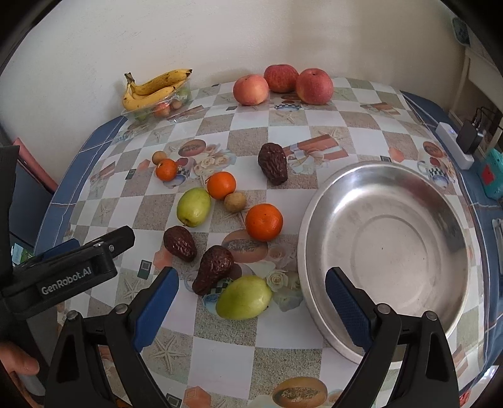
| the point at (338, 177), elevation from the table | 3.3cm |
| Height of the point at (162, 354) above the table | 0.0cm |
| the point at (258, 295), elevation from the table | 3.2cm |
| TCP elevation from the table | 7.4cm |
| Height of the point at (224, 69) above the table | 4.2cm |
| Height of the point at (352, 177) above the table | 2.5cm |
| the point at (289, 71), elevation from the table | 5.2cm |
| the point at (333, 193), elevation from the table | 2.3cm |
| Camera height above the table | 20.4cm |
